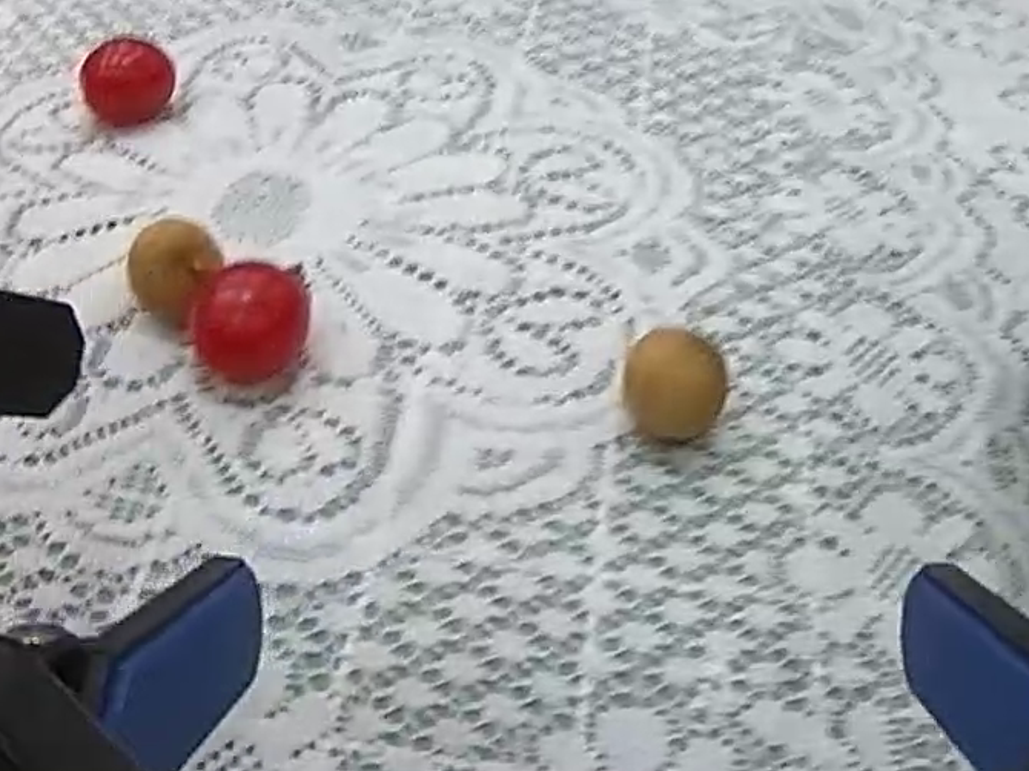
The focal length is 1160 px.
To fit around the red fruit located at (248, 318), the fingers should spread 0.030 m.
